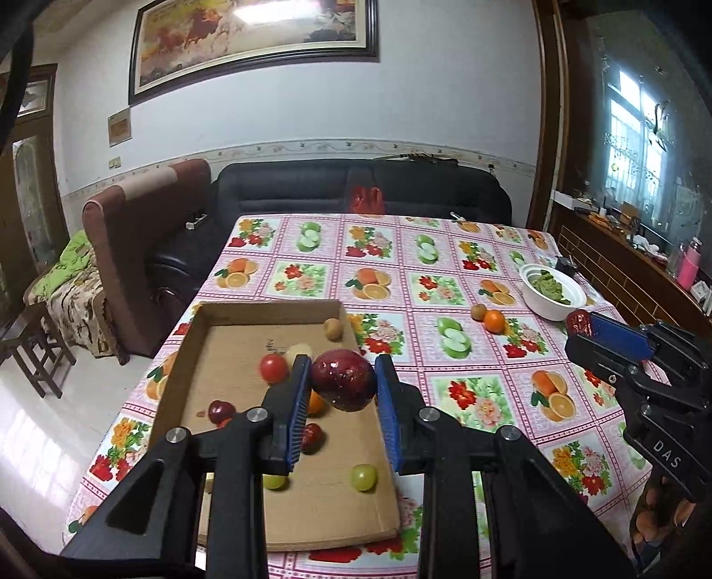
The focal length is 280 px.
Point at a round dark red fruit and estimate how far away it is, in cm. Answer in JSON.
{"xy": [342, 377], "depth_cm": 10.6}
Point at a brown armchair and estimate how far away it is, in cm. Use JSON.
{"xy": [124, 220], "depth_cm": 92.6}
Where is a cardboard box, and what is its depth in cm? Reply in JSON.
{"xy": [317, 511], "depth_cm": 17.3}
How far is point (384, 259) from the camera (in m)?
0.53
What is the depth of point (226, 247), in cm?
53.0
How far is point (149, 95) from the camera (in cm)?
128.6
